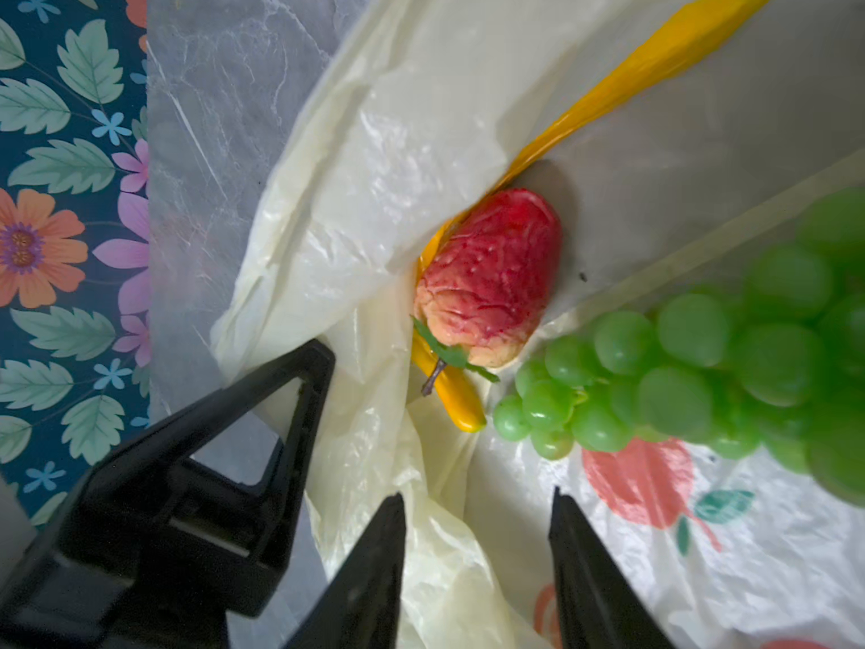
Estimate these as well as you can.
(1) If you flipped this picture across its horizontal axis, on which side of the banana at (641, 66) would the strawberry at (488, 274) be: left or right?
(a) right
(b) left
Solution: (b) left
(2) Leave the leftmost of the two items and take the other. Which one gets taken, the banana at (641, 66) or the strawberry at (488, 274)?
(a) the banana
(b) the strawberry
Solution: (a) the banana
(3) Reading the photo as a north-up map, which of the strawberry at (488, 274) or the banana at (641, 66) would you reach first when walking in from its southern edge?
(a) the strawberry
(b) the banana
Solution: (a) the strawberry
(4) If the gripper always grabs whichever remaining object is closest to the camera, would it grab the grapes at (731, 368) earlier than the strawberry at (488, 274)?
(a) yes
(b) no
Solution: (a) yes
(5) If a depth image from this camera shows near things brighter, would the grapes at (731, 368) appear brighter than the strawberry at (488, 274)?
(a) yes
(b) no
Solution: (a) yes
